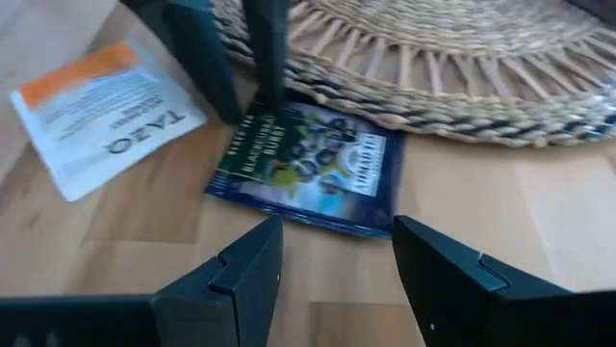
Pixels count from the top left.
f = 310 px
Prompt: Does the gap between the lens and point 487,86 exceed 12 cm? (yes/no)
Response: Yes

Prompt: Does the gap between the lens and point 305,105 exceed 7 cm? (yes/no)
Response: Yes

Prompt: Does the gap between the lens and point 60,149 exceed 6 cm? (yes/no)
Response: Yes

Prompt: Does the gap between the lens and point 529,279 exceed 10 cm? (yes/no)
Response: No

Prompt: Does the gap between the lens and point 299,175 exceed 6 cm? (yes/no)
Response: Yes

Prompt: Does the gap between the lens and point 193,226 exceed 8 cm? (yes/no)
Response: Yes

